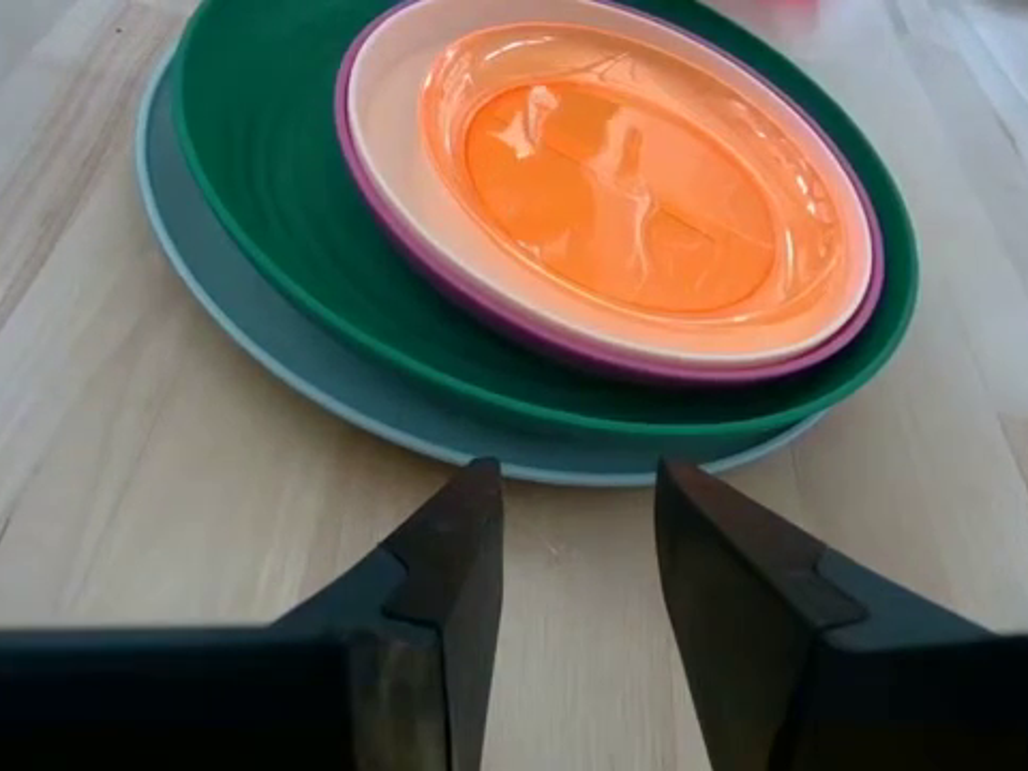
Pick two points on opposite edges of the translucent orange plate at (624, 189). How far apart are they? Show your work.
Physical size ≈ 16.7 cm
Edges: (352, 103), (872, 257)
Size in pixels = √((872 − 352)² + (257 − 103)²) = 542 px
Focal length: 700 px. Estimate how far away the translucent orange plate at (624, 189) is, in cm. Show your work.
Depth = focal length × physical size / size in pixels = 700 × 16.7 / 542 = 21.6 cm
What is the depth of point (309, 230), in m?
0.20
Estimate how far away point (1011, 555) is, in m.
0.22
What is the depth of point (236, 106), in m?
0.21
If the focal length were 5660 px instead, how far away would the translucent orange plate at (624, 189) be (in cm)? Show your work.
Depth = focal length × physical size / size in pixels = 5660 × 16.7 / 542 = 174.4 cm
